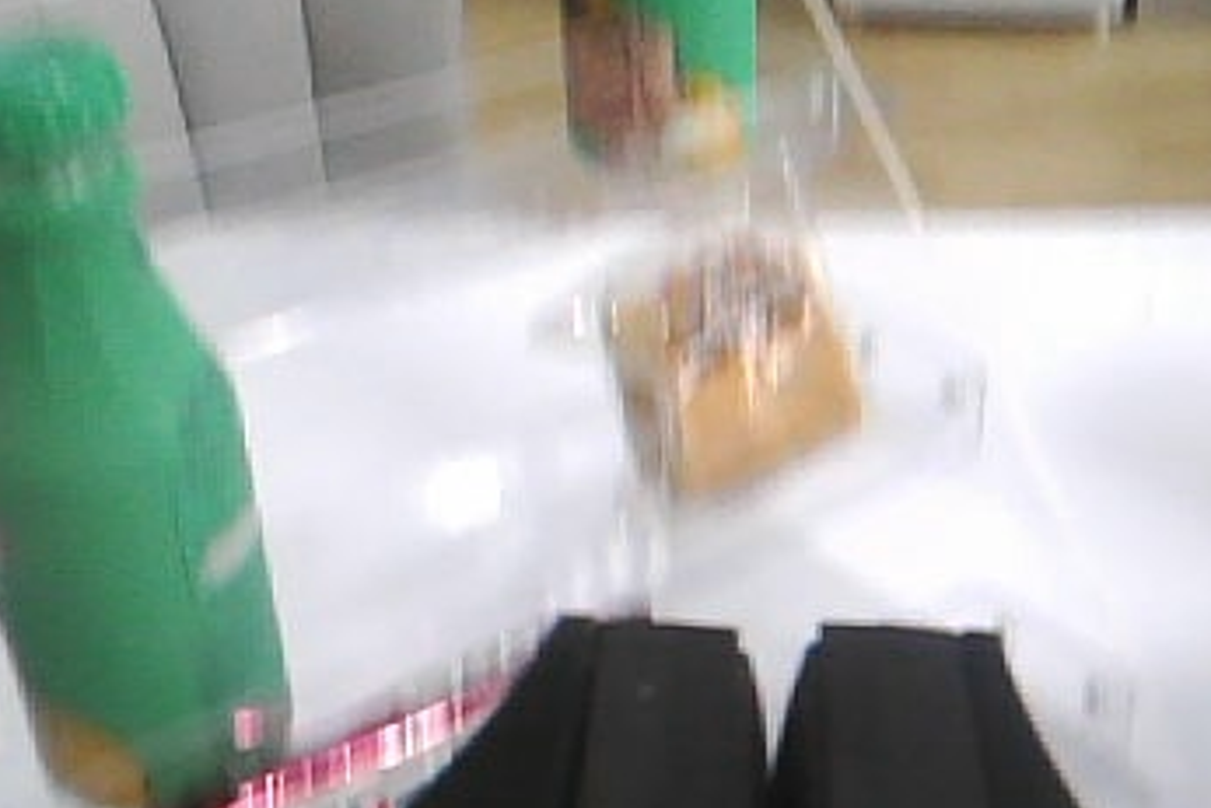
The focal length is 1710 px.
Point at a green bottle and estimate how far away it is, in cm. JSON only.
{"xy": [96, 414], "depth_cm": 39.1}
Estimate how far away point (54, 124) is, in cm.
35.9
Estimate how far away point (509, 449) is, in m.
0.784
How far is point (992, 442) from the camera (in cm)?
78.5
